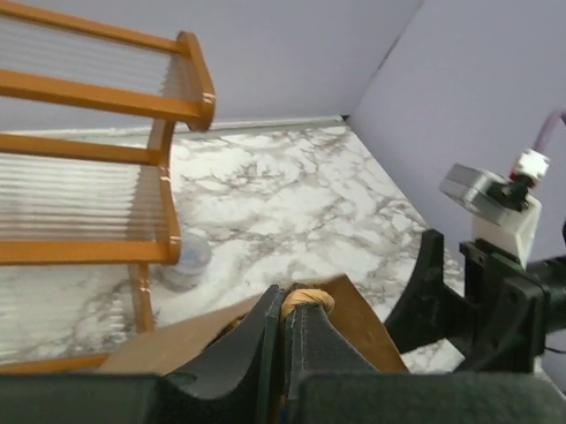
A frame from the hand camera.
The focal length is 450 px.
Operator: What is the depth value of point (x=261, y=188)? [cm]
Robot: Looks like 78.2 cm.
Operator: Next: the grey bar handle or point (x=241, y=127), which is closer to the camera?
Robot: This photo doesn't show any grey bar handle.
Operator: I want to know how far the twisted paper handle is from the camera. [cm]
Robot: 12.4 cm, roughly.
